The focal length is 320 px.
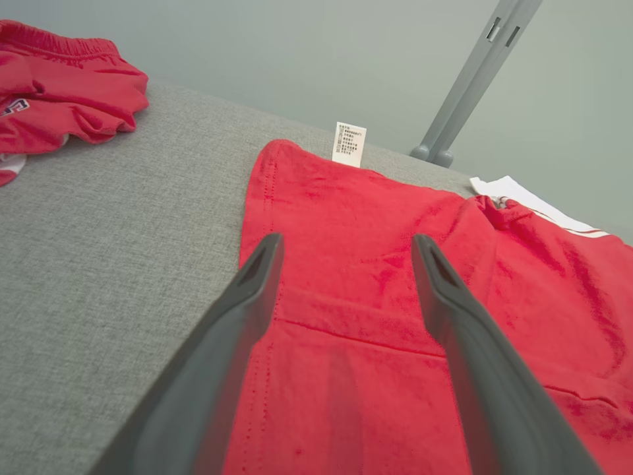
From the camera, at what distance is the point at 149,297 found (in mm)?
151

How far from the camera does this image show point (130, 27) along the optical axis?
1.647 ft

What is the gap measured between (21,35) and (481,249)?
1.140 feet

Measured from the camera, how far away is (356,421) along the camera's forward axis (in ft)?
0.44

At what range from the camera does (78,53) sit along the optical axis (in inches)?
10.09

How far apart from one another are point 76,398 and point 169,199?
11.0 cm

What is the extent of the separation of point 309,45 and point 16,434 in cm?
57.8

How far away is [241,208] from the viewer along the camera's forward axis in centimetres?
20.4

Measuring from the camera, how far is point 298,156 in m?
0.23

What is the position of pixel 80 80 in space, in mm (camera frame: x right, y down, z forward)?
(-163, -108, 222)

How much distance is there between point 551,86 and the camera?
0.55 m

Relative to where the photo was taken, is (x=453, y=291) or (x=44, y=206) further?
(x=44, y=206)

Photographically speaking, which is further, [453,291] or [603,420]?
[603,420]

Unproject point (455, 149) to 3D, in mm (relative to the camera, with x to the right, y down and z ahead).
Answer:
(291, -184, 652)

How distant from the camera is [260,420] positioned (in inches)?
5.02

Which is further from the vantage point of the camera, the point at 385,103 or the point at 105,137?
the point at 385,103

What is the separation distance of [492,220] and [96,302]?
10.51 inches

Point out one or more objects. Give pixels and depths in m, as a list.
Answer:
- garment [377,296]: 0.176 m
